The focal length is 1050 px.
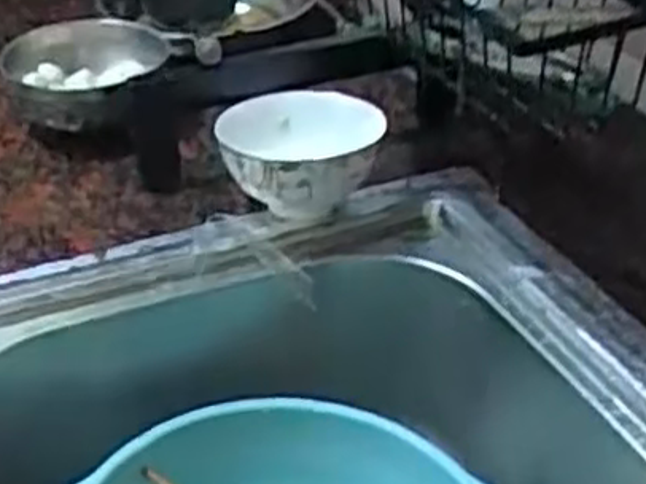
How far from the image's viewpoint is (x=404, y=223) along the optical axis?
80.7 cm

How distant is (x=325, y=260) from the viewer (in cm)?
76.3

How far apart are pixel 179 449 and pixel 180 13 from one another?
0.620 metres

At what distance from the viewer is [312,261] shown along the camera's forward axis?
762 millimetres

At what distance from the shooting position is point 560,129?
0.669 meters

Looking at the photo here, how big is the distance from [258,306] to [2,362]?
0.185 m

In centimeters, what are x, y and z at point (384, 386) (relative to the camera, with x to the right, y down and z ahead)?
(4.8, 11.4, 83.0)

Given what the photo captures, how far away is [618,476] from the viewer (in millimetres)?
825

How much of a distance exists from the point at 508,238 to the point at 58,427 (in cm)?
35.6

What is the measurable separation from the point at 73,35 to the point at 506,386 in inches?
19.24

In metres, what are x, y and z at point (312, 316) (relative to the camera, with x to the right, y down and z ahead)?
(-0.008, 0.055, 0.780)

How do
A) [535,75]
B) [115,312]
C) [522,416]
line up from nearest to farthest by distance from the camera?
[535,75], [115,312], [522,416]

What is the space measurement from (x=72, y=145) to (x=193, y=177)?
0.113m

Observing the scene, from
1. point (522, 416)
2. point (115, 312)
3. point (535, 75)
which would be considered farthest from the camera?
point (522, 416)

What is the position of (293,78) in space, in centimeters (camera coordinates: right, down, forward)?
(-2.4, -13.1, 85.4)

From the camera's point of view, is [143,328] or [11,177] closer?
[143,328]

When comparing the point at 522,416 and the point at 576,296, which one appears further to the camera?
the point at 522,416

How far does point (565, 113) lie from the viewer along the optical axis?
653mm

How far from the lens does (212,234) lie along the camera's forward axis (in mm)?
781

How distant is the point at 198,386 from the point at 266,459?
0.089m

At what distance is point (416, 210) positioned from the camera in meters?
0.816

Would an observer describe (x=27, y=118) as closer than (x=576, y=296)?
No

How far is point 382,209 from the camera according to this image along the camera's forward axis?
0.813 meters
